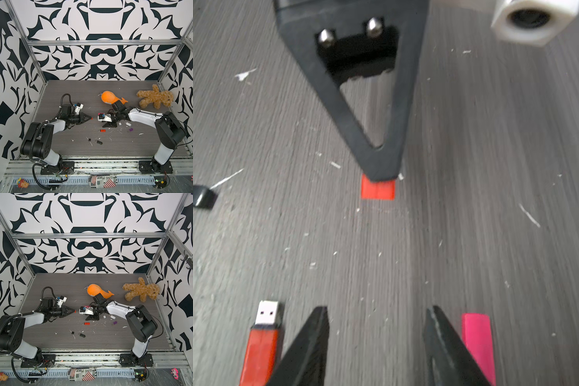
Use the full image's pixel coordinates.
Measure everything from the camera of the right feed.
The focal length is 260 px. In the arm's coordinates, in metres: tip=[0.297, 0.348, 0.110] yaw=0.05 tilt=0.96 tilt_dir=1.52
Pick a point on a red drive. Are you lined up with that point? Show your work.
Red drive: pixel (261, 341)
Where the gripper would land if lowered vertically: (363, 319)
Offset right in the image ~ -0.064 m
Offset up in the image ~ -0.012 m
Image right, in the arm's axes = (cos(yaw), sin(yaw)) = (cos(0.05), sin(0.05)) = (0.999, 0.050)
Image up, in the arm's axes = (-sin(yaw), cos(yaw)) = (-0.050, 0.999)
Move = offset right * image right + offset up * image up = -0.064 * (0.999, 0.050) + (-0.012) * (-0.050, 0.999) = (-0.063, -0.015) m
New position = tip + move = (0.297, 0.348) + (-0.063, -0.015) = (0.234, 0.333) m
Length of the move = sqrt((-0.063)**2 + (-0.015)**2) = 0.065 m
Lined up (within 0.02 m)? 0.065 >= 0.02, so no
